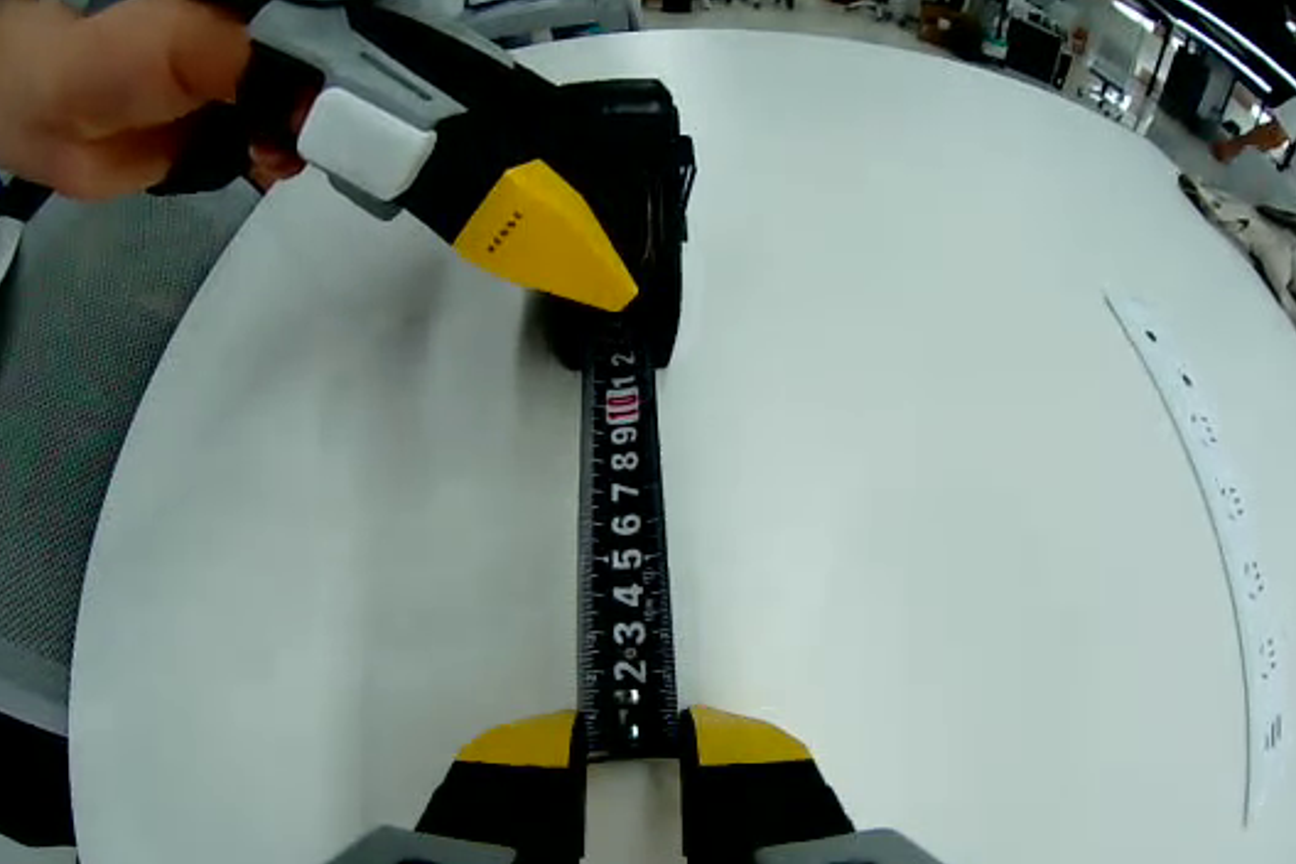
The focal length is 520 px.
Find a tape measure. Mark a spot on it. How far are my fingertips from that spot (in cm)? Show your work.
Where the fingertips would meet: pixel (652, 704), depth ≈ 12.5 cm
Tape measure: pixel (624, 582), depth ≈ 12.4 cm
Forward = object depth - fingertip depth = 12.4 - 12.5 = -0.1 cm
Right of the fingertips ≈ -0.7 cm
Down from the fingertips ≈ -3.4 cm
Distance = √(forward² + right² + down²) = √((-0.1)² + (-0.7)² + (-3.4)²) = 3.5 cm
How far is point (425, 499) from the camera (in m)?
0.162
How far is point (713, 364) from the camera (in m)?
0.180
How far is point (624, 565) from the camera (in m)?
0.126
